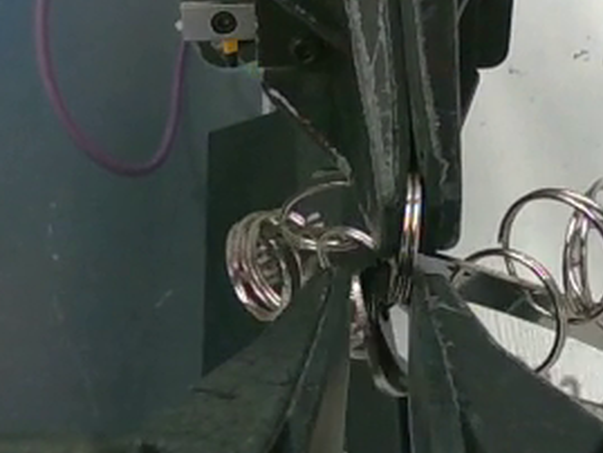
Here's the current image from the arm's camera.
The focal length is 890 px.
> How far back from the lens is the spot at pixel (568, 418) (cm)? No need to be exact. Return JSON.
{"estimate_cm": 8}
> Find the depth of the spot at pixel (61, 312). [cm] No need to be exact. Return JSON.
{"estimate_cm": 66}
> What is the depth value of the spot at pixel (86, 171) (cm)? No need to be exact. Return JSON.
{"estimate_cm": 70}
